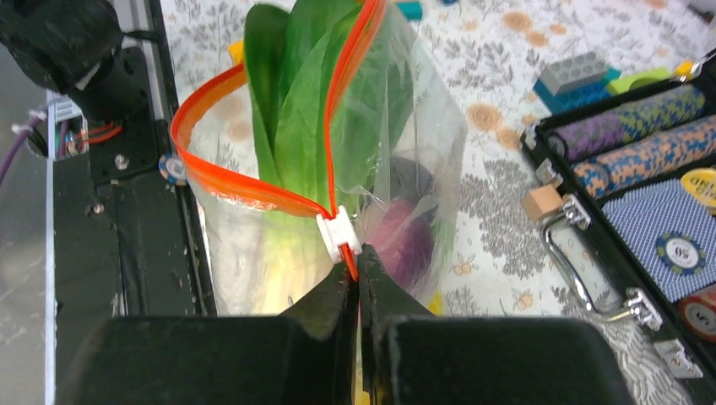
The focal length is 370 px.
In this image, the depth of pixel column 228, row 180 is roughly 12.4 centimeters.
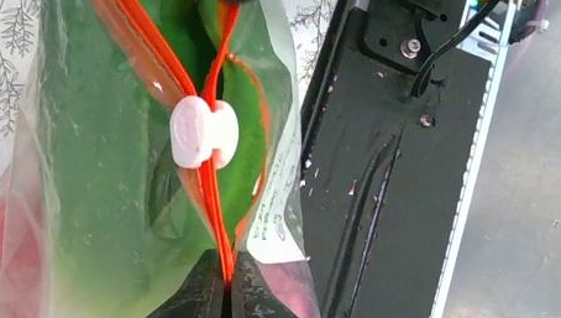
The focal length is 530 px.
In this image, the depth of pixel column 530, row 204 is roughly 41.8 centimeters.
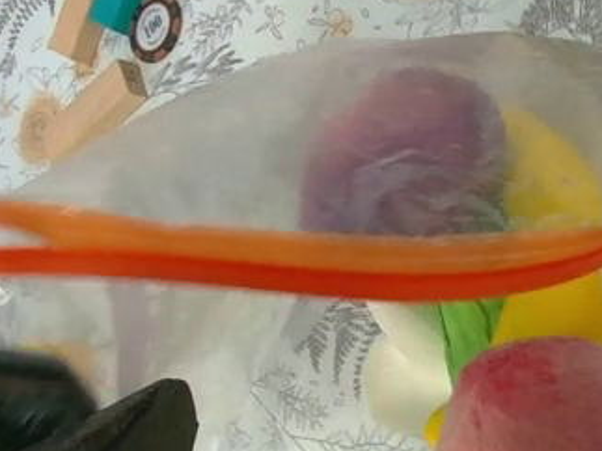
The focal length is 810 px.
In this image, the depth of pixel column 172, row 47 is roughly 46.8 centimeters.
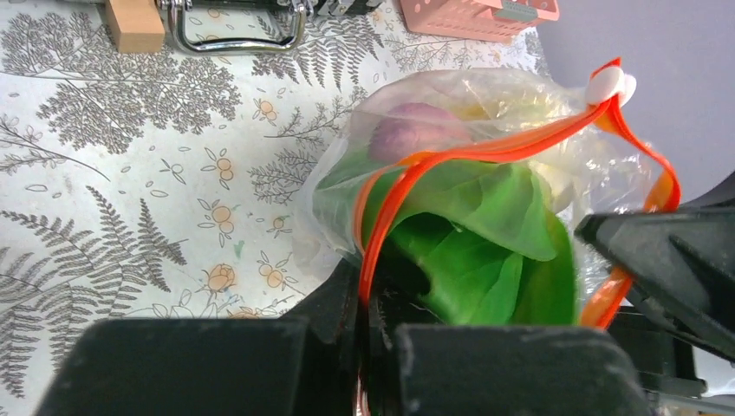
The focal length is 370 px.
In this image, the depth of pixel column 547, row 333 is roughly 3.3 centimeters.
